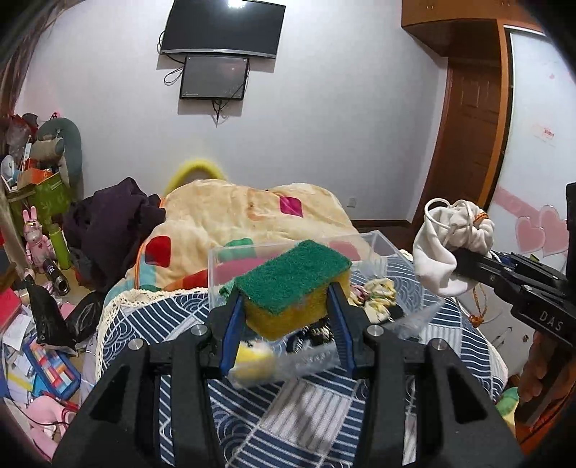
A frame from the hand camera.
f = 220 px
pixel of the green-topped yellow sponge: column 293, row 281
